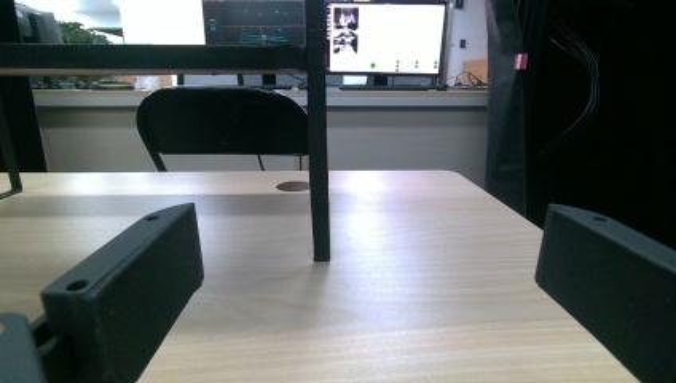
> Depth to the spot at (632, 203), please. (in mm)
I'd say 1141 millimeters.
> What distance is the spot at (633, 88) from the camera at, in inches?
That's 42.6 inches.
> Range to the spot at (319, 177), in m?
Depth: 0.192 meters.
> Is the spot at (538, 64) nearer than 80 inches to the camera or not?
Yep
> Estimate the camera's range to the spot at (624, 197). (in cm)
Depth: 114.5 centimeters.
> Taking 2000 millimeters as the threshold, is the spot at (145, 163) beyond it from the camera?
Nope
